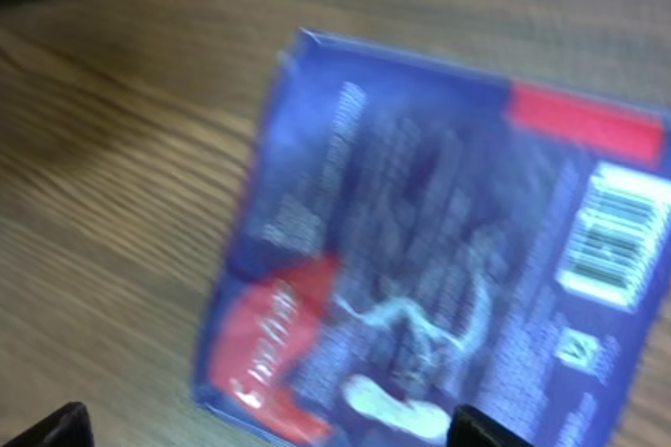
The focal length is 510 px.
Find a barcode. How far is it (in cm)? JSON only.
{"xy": [625, 215], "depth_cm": 12.6}
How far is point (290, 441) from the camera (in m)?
0.15
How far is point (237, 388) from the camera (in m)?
0.15
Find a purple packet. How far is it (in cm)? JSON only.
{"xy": [474, 203], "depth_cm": 13.3}
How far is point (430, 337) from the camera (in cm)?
13.9
